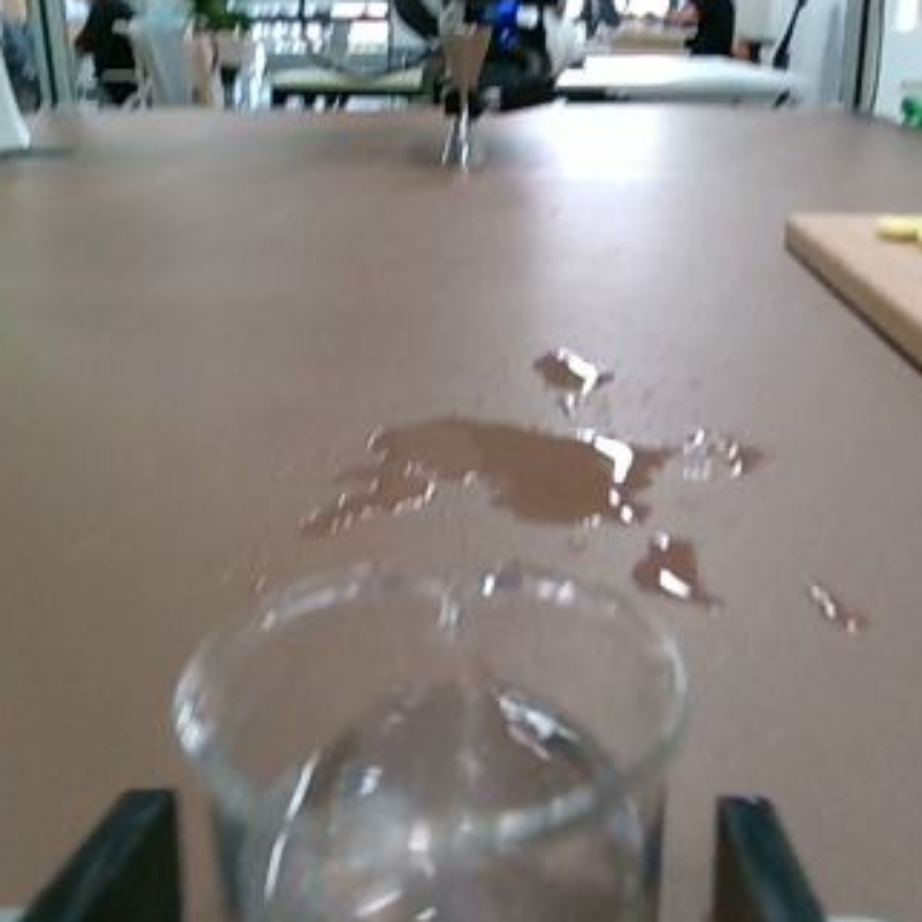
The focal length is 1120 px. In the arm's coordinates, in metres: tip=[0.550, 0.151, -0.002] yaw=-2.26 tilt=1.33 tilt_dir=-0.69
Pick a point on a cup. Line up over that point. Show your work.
Cup: at (429, 756)
Spot straight below the gripper: (456, 834)
Gap right in the picture ≈ -0.002 m
Gap up in the picture ≈ -0.007 m, after correcting for the viewing angle (in raw pixels, the point is above the landing spot)
Picture right, in the arm's axes = (cos(yaw), sin(yaw)) = (cos(-2.26), sin(-2.26)) = (-0.636, -0.772)
Picture up, in the arm's axes = (-sin(yaw), cos(yaw)) = (0.772, -0.636)
Move = gap right · picture right + gap up · picture up = -0.002 · (-0.636, -0.772) + (-0.007) · (0.772, -0.636) = (-0.004, 0.006) m
New position = tip + move = (0.550, 0.151) + (-0.004, 0.006) = (0.546, 0.157) m
Length of the move = √((-0.004)² + 0.006²) = 0.007 m
Lined up before moving (within 0.02 m)? 0.007 < 0.02, so yes
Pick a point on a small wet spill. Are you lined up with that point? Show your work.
Small wet spill: at (667, 570)
Spot straight below the gripper: (456, 834)
Gap right in the picture ≈ 0.044 m
Gap up in the picture ≈ 0.099 m
Picture right, in the arm's axes = (cos(yaw), sin(yaw)) = (cos(-2.26), sin(-2.26)) = (-0.636, -0.772)
Picture up, in the arm's axes = (-sin(yaw), cos(yaw)) = (0.772, -0.636)
Move = gap right · picture right + gap up · picture up = 0.044 · (-0.636, -0.772) + 0.099 · (0.772, -0.636) = (0.048, -0.097) m
New position = tip + move = (0.550, 0.151) + (0.048, -0.097) = (0.598, 0.054) m
Length of the move = √(0.048² + (-0.097)²) = 0.108 m
Lined up (within 0.02 m)? 0.108 ≥ 0.02, so no
